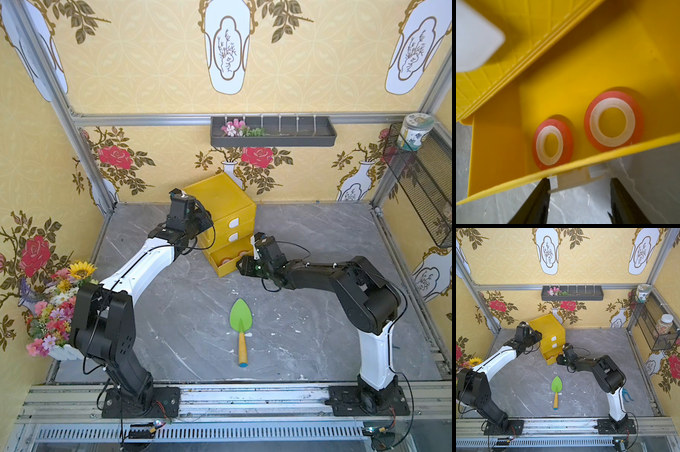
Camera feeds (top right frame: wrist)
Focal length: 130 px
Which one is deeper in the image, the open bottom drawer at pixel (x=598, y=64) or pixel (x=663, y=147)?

The open bottom drawer at pixel (x=598, y=64).

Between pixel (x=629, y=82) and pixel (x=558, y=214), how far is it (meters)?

0.14 meters.

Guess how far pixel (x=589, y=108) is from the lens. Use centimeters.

13 centimeters.

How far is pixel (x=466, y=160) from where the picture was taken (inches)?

10 inches.

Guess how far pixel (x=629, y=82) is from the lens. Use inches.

4 inches.

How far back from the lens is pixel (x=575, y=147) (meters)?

0.13 meters.

